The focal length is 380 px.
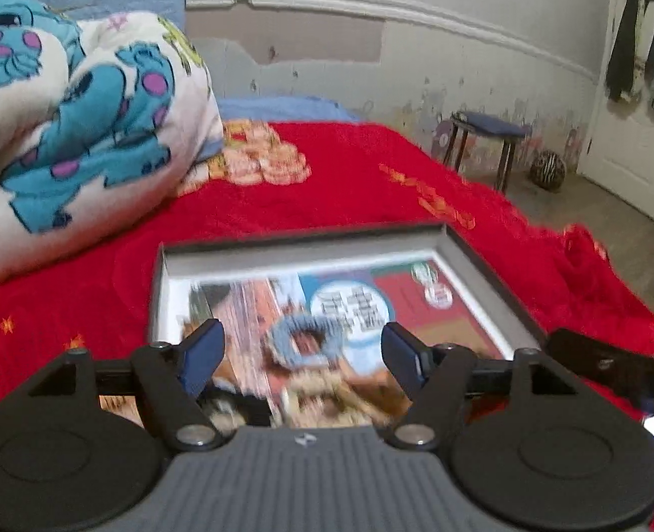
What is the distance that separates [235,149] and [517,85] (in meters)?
1.761

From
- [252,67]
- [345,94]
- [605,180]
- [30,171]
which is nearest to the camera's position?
[30,171]

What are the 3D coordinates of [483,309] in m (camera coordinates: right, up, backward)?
(0.165, -0.048, -0.369)

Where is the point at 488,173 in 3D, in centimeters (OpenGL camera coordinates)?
(91.1, 50.0, -190.8)

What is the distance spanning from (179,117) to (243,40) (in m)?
0.824

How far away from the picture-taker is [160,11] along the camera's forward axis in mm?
842

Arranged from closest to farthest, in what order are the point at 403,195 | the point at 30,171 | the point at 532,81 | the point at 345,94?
the point at 30,171, the point at 403,195, the point at 345,94, the point at 532,81

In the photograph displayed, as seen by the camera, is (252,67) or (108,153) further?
(252,67)

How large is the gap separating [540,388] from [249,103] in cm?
100.9

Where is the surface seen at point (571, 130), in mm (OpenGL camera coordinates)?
(1788, 929, -2156)

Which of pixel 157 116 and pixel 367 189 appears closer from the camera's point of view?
pixel 157 116

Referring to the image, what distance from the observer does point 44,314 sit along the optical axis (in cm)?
29.0

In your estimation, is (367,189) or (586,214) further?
(586,214)

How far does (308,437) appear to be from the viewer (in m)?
0.063

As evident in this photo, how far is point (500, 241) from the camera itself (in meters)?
0.468

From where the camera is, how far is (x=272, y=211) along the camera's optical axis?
481 mm

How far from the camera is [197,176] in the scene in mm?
545

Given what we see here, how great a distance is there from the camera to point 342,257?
40.3cm

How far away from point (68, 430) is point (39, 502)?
0.063 ft

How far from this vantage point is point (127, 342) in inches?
11.47

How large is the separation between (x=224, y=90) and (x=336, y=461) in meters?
1.250

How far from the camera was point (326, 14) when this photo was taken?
42.55 inches

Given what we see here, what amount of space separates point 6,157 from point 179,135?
0.227m
